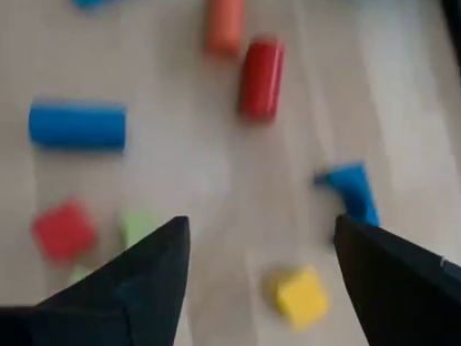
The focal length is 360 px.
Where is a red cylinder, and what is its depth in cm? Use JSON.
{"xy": [259, 78], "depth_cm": 27.5}
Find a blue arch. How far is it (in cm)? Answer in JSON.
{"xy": [350, 189], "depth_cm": 27.6}
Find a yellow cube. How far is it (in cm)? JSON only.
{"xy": [299, 294], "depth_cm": 24.8}
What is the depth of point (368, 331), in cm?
8.8
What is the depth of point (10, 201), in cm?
25.0
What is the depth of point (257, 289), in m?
0.273
